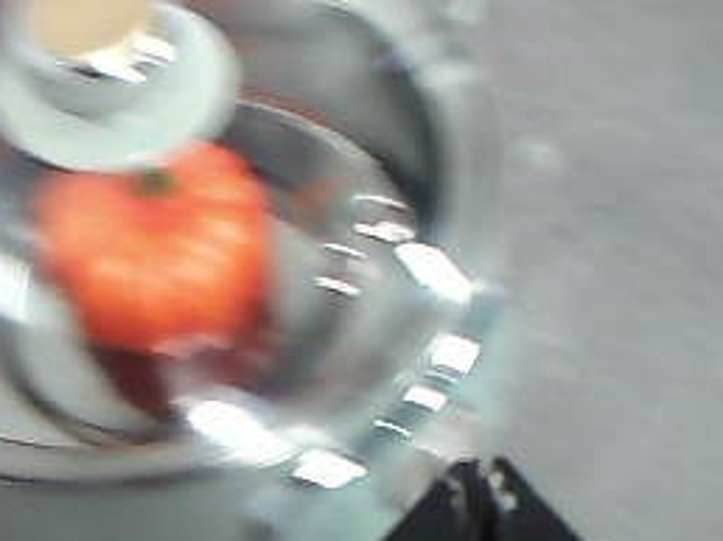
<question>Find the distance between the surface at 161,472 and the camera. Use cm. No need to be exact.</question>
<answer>approx. 37 cm</answer>
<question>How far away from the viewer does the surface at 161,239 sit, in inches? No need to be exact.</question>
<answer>approx. 17 in</answer>
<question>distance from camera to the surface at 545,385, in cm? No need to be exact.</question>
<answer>approx. 53 cm</answer>
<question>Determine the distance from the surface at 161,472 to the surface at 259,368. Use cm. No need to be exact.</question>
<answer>approx. 10 cm</answer>
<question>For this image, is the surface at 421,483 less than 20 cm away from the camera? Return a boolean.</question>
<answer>false</answer>
